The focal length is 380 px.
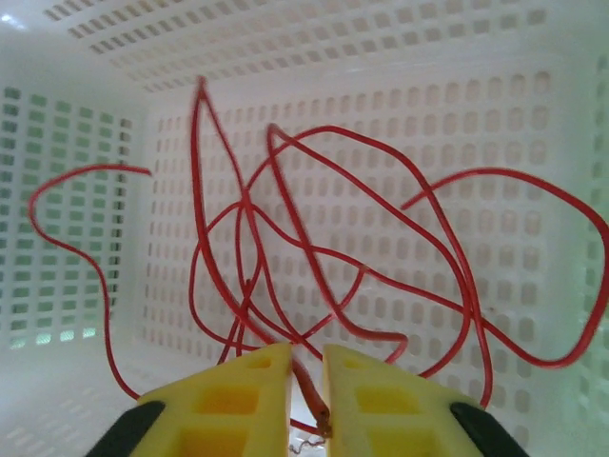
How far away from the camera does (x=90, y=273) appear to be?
0.265 meters

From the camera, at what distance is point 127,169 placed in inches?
10.92

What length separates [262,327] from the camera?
0.736 ft

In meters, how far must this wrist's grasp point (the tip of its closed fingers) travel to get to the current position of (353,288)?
0.094

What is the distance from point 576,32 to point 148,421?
0.613 ft

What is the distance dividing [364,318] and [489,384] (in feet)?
0.208

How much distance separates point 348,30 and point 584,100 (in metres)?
0.107

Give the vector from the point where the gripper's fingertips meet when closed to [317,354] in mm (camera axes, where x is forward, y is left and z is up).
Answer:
(110, -7, -35)

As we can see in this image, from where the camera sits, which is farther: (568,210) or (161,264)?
(161,264)

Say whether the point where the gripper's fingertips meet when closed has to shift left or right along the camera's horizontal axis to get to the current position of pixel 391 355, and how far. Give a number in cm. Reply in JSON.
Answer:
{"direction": "right", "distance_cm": 4.2}

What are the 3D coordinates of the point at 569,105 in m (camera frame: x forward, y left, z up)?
(0.151, -0.109, 0.050)

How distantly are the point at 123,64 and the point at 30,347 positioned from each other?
19.4cm

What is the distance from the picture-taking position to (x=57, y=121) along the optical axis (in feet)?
0.805

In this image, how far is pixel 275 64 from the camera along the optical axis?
0.719ft

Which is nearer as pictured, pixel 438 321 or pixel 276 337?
pixel 438 321

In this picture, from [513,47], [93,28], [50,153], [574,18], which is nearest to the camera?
[574,18]

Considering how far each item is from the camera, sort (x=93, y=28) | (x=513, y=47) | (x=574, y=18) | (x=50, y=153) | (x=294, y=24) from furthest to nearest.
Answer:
(x=50, y=153), (x=93, y=28), (x=294, y=24), (x=513, y=47), (x=574, y=18)

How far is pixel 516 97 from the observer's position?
0.168 meters

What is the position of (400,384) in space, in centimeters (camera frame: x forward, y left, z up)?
(7.2, -1.9, -3.0)

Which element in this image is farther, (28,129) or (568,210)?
(28,129)

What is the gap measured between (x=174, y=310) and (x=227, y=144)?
12.3 centimetres

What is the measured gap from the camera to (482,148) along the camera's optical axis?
17.4cm

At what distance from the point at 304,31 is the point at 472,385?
190 mm

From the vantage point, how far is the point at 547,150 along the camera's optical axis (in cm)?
16.0

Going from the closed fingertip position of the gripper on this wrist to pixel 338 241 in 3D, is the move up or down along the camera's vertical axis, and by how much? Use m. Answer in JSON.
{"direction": "up", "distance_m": 0.027}

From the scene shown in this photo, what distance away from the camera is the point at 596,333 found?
0.128 metres

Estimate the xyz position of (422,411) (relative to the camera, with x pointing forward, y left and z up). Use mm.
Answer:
(64, -20, -31)
